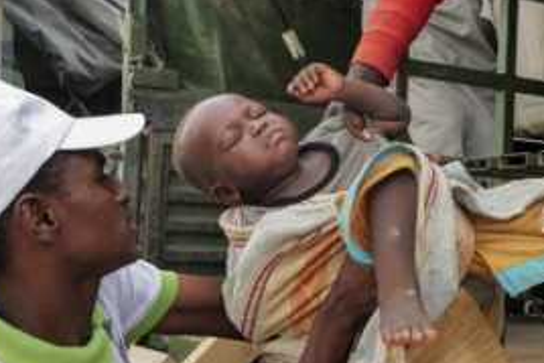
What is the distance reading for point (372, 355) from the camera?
1342mm

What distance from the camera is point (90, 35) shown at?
23.8 ft

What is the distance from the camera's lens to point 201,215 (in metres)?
4.05

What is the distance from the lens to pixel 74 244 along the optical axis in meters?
1.38

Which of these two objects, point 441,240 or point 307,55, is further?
point 307,55

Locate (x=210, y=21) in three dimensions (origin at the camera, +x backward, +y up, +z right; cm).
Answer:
(-431, 73, -28)

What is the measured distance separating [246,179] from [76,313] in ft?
2.42

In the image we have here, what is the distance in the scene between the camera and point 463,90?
4.03 metres

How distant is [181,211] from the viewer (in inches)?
158

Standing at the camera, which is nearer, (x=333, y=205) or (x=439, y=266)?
(x=439, y=266)

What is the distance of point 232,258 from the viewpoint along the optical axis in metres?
2.05

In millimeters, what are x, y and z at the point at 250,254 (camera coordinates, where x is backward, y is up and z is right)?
(-1838, -144, -41)

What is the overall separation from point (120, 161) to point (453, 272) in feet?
9.49

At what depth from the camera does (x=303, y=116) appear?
14.4 feet

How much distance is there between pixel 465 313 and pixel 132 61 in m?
2.98

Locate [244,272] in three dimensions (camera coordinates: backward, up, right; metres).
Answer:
(-1.86, -0.18, -0.05)

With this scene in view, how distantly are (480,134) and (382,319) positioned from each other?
2.84 metres

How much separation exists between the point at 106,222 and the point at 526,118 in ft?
10.2

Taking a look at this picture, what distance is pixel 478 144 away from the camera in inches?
159

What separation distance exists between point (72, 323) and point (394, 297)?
480 mm

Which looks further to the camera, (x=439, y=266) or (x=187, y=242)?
(x=187, y=242)

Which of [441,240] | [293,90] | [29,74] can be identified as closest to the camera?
[441,240]

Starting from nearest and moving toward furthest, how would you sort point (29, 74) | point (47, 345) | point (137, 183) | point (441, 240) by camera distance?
point (47, 345) → point (441, 240) → point (137, 183) → point (29, 74)
